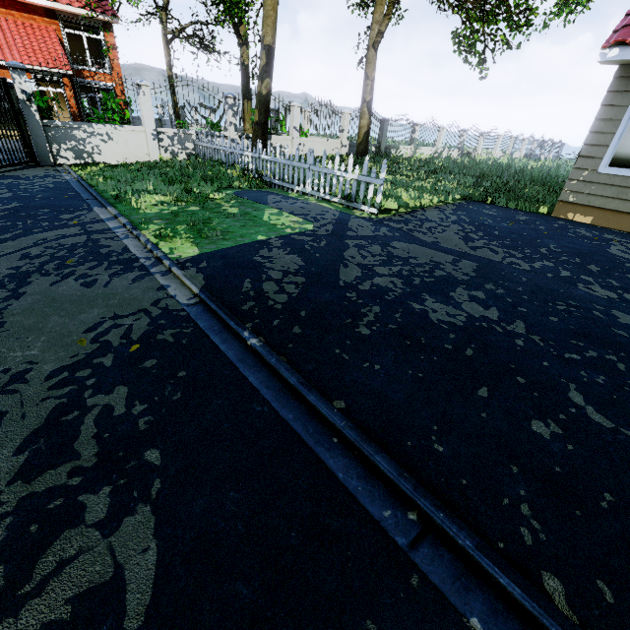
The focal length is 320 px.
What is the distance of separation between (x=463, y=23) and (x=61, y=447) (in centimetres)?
1870

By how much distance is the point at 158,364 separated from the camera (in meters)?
2.47

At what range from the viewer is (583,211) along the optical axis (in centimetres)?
767

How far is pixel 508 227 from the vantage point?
21.2 ft

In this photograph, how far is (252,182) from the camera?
9242 millimetres

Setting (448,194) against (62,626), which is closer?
(62,626)

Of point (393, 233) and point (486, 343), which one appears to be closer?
point (486, 343)

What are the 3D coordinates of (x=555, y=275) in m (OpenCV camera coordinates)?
(3.46, -0.57, 4.53)

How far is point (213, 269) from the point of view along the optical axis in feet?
13.4

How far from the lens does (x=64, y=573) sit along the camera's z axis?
1.32 metres

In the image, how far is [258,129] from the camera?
12.8 m

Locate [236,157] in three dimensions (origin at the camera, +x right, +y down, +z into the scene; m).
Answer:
(-2.61, -5.25, 10.52)

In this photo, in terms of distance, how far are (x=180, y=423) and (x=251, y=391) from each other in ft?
1.70

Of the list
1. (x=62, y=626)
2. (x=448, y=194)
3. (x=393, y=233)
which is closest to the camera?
(x=62, y=626)

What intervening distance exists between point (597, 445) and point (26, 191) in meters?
10.1

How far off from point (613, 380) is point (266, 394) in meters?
2.81

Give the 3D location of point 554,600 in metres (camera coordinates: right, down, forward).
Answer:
(1.05, 1.25, 1.38)

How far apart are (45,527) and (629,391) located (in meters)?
3.87

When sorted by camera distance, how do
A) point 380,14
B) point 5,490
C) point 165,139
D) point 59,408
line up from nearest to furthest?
point 5,490 < point 59,408 < point 165,139 < point 380,14

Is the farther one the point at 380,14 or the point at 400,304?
the point at 380,14

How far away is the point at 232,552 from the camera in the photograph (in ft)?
4.69

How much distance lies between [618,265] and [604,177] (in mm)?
3769

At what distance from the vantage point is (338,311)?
3301 mm
